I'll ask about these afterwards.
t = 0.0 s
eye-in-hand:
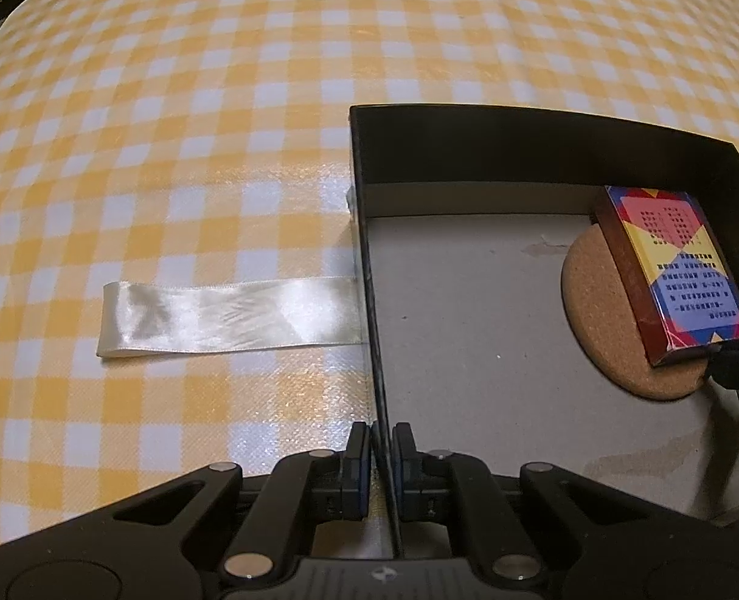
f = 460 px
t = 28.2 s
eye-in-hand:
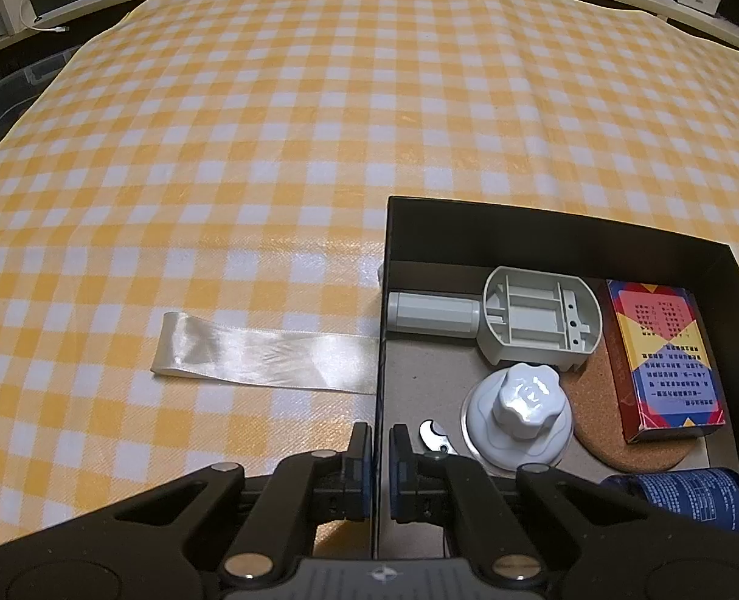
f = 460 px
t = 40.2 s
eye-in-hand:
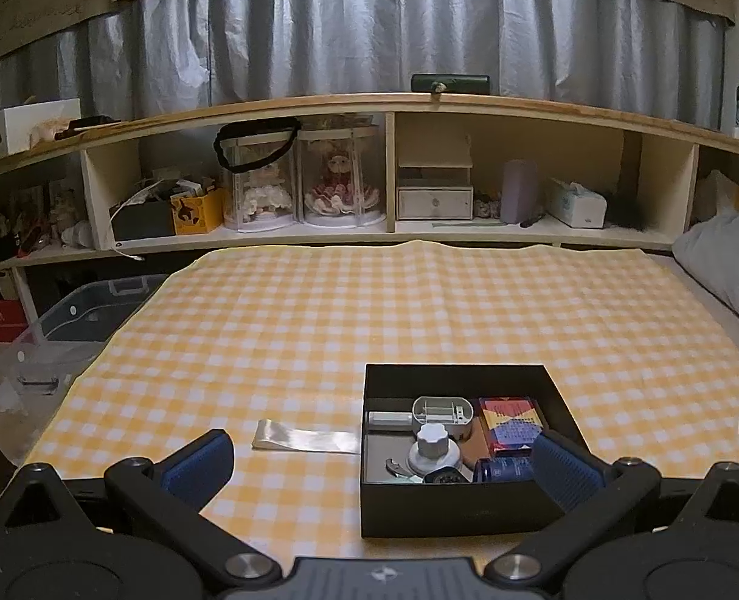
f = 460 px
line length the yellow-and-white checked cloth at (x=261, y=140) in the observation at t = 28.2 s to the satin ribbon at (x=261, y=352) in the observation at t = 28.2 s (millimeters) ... 165
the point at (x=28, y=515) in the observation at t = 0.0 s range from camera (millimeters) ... 141
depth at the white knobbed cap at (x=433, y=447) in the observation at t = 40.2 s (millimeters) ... 399
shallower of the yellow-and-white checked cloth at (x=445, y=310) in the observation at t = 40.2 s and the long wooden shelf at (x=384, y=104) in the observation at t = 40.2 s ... yellow-and-white checked cloth
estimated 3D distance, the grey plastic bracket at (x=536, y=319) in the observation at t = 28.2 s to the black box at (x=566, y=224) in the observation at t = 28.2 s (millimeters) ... 51
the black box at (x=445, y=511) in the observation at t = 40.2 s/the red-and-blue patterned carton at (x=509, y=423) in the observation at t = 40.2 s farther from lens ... red-and-blue patterned carton
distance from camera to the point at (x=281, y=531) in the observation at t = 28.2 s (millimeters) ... 66
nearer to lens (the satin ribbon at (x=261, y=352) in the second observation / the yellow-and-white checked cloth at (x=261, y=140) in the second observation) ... satin ribbon
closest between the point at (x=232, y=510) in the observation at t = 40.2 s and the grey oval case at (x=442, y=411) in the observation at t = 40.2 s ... point at (x=232, y=510) in the observation at t = 40.2 s
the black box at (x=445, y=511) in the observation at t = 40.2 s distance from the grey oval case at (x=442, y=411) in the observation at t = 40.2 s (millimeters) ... 155
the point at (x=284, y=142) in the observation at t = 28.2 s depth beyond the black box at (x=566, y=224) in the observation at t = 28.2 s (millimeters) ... 106
